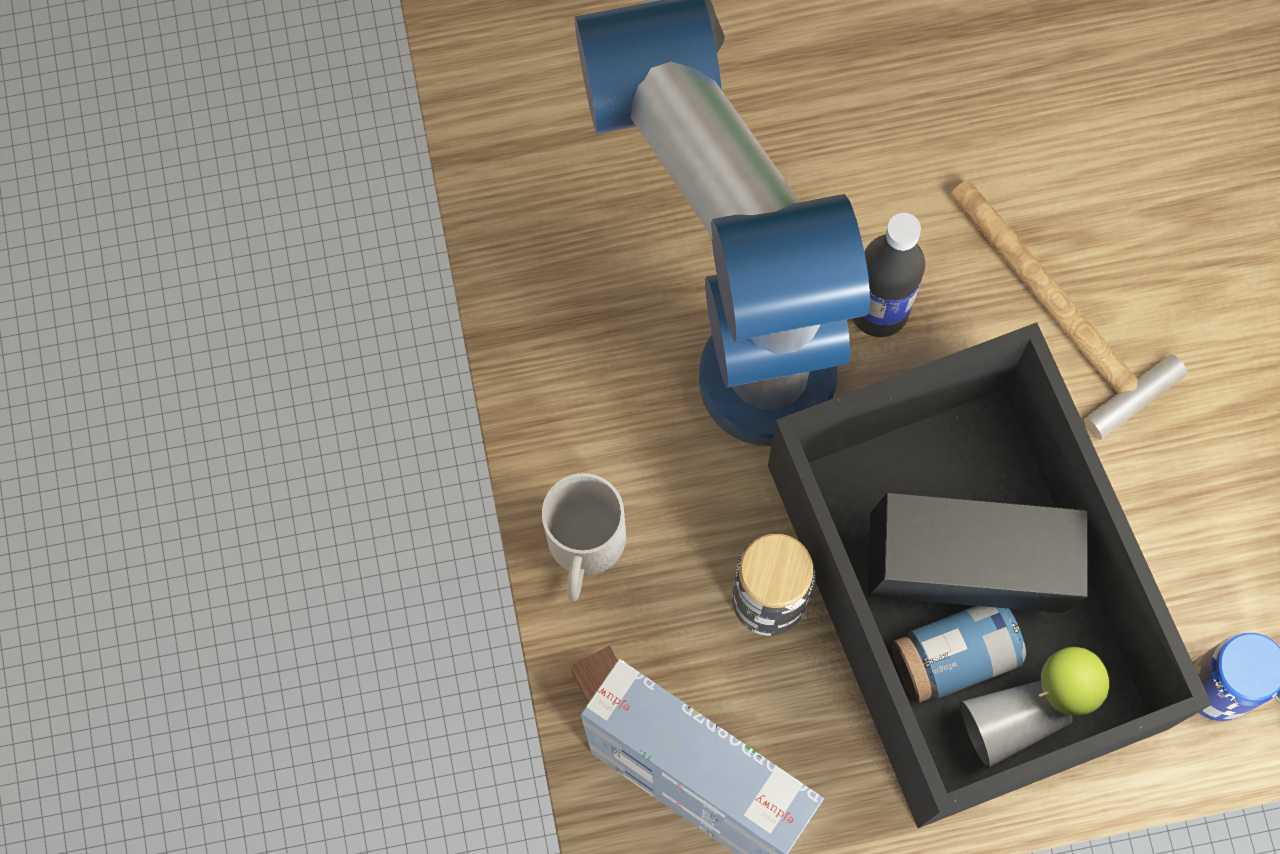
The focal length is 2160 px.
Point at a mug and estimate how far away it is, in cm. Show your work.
Position in the image: (584, 527)
Endpoints: (567, 476), (603, 570)
Size in pixels = √((603 − 567)² + (570 − 476)²) = 101 px
True size ≈ 9.9 cm
Distance = focal length × true size ÷ size in pixels = 2160 × 9.9 ÷ 101 = 211.7 cm
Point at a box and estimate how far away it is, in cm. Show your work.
Position in the image: (695, 766)
Endpoints: (592, 697), (797, 838)
Size in pixels = √((797 − 592)² + (838 − 697)²) = 249 px
True size ≈ 20.4 cm
Distance = focal length × true size ÷ size in pixels = 2160 × 20.4 ÷ 249 = 177.0 cm
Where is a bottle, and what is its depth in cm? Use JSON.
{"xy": [893, 276], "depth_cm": 202.0}
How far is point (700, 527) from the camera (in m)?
2.12
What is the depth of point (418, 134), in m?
3.17
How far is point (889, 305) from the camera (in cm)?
207.5
